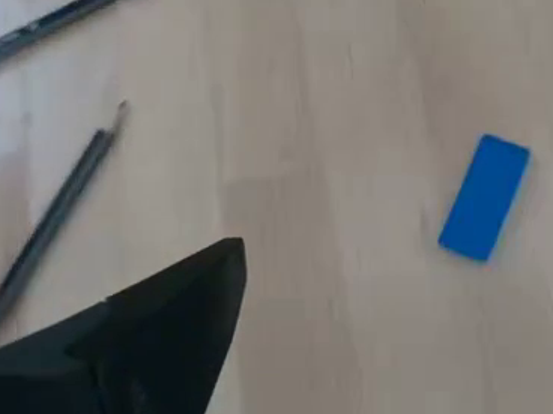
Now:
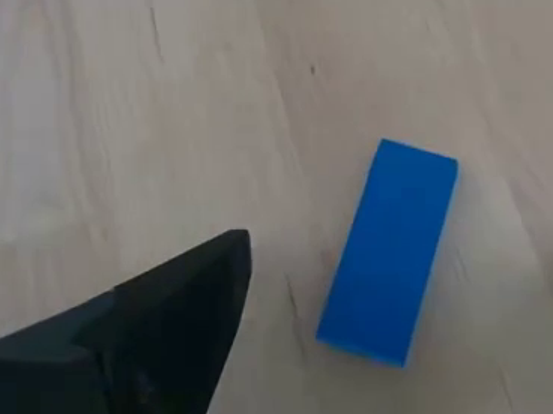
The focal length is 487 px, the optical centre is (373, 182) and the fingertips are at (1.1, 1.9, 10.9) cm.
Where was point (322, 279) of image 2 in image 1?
[443, 211]
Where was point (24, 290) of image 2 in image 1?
[276, 209]
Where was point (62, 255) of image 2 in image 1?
[296, 186]
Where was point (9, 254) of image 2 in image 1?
[269, 182]
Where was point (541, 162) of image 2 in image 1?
out of view
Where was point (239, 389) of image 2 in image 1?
[387, 271]
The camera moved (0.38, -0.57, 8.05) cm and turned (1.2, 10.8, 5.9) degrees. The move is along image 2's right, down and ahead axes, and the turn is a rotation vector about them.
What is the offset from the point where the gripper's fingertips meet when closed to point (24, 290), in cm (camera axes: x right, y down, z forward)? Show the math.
Same point in image 1: (276, 209)
Lens distortion: small
Without the rotation = (276, 209) rotated by (-1.2, -10.8, -5.9) degrees = (180, 236)
Parallax in x = 180 - 24 = 156 px
Pixels from centre = 180 - 373 = -193 px
Depth = (focal length × move right - pixels from centre × move ahead) / parallax = (487 × 0.38 - (-193) × 8.05) / 156 = (185.06 - (-1553.65)) / 156 = 1738.71 / 156 = 11.1 cm
Right of the camera = (x - centre x) × depth / focal length = (24 - 373) × 11.1 / 487 = -8.0 cm
Down from the camera = (y - centre y) × depth / focal length = (290 - 182) × 11.1 / 487 = 2.5 cm
Offset = (right, down, depth) - fingertips = (-8.0, 2.5, 11.1) - (1.1, 1.9, 10.9) = (-9.1, 0.6, 0.2) cm
Is that point where the fingertips would close? no
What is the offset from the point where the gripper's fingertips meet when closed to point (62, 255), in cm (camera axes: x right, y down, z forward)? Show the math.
Same point in image 1: (296, 186)
Lens distortion: small
Without the rotation = (296, 186) rotated by (-1.2, -10.8, -5.9) degrees = (199, 210)
Parallax in x = 199 - 62 = 137 px
Pixels from centre = 199 - 373 = -174 px
Depth = (focal length × move right - pixels from centre × move ahead) / parallax = (487 × 0.38 - (-174) × 8.05) / 137 = (185.06 - (-1400.7)) / 137 = 1585.76 / 137 = 11.6 cm
Right of the camera = (x - centre x) × depth / focal length = (62 - 373) × 11.6 / 487 = -7.4 cm
Down from the camera = (y - centre y) × depth / focal length = (255 - 182) × 11.6 / 487 = 1.7 cm
Offset = (right, down, depth) - fingertips = (-7.4, 1.7, 11.6) - (1.1, 1.9, 10.9) = (-8.5, -0.2, 0.7) cm
Is that point where the fingertips would close? no
